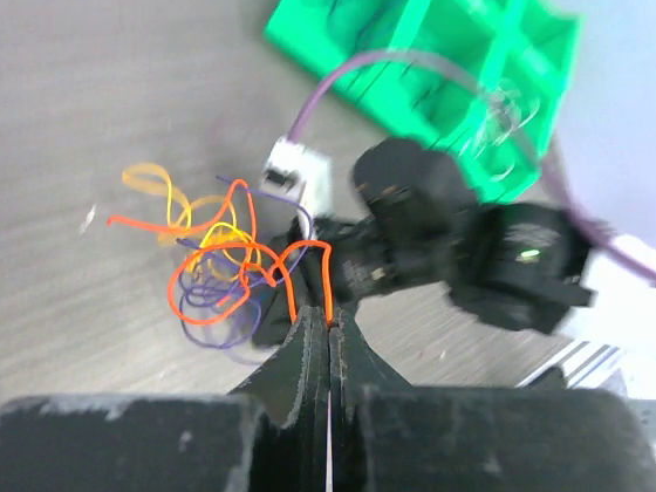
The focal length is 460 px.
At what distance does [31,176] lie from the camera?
0.376 m

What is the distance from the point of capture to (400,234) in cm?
32.0

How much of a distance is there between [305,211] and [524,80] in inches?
16.41

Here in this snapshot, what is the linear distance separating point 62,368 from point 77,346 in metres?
0.020

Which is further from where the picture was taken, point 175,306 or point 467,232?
point 175,306

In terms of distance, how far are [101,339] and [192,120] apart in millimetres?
217

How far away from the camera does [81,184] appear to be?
394mm

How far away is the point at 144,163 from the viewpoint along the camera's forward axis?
0.421m

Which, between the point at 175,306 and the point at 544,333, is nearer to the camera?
the point at 544,333

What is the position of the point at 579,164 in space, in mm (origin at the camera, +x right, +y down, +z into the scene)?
(414, -134, 748)

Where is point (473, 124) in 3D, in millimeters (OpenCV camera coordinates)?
(168, -140, 530)

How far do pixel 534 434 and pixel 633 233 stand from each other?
823mm

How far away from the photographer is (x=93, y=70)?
0.409m

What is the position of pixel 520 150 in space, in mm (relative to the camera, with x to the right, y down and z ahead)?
(258, -127, 612)

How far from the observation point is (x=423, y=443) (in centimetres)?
3.2

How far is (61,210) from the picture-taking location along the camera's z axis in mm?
384

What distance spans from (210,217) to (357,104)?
0.680ft

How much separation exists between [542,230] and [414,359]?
0.291 metres

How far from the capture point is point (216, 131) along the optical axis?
45.7 centimetres

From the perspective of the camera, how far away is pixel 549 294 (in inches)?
10.83

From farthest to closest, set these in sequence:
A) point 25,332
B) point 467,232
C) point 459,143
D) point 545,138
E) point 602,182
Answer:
1. point 602,182
2. point 545,138
3. point 459,143
4. point 25,332
5. point 467,232

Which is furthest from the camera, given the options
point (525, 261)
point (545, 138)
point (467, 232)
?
point (545, 138)

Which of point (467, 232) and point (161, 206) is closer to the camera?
point (467, 232)
